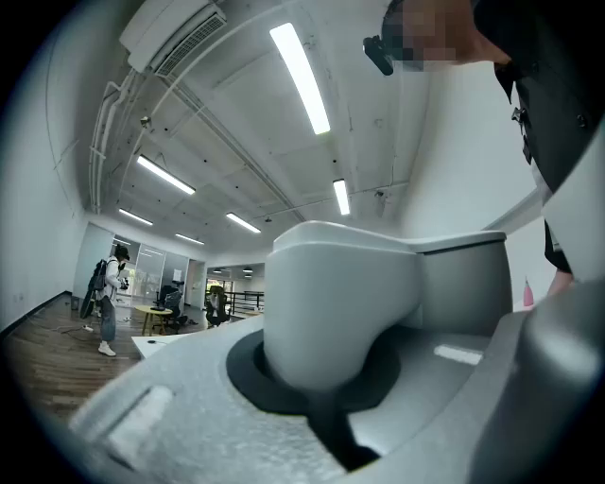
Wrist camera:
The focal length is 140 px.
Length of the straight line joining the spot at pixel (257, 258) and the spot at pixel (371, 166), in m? 4.31
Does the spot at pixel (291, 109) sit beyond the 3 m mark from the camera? No.
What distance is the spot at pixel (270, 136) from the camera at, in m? 1.88
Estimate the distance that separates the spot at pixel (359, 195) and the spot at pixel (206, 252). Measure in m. 6.17
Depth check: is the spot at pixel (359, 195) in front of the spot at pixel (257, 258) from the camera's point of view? Yes.
